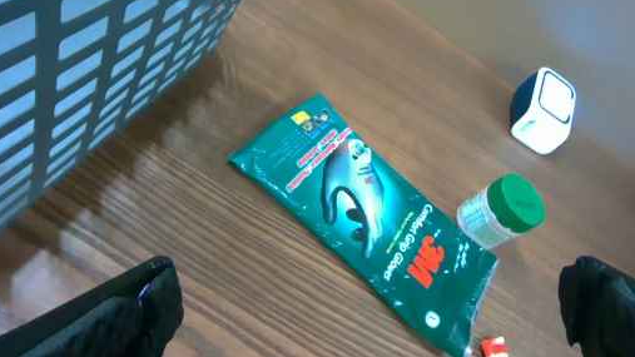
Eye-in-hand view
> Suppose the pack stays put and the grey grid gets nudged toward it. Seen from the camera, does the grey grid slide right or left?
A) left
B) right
B
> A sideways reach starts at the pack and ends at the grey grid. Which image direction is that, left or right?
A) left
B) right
A
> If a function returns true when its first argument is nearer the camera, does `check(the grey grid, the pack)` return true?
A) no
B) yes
B
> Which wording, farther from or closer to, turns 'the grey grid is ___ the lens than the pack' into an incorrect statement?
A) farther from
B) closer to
A
